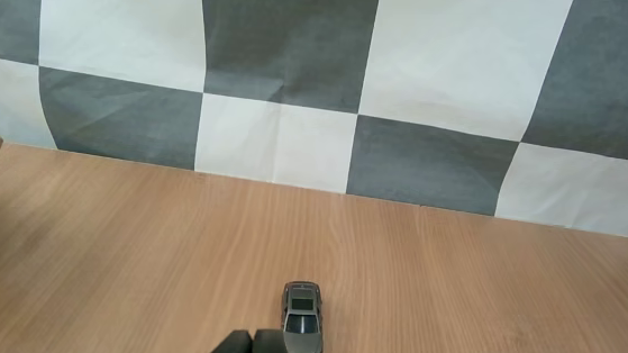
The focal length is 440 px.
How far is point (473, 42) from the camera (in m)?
0.379
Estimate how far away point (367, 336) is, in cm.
29.4
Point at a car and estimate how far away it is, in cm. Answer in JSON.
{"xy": [300, 320], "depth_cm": 27.1}
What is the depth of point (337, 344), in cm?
28.5
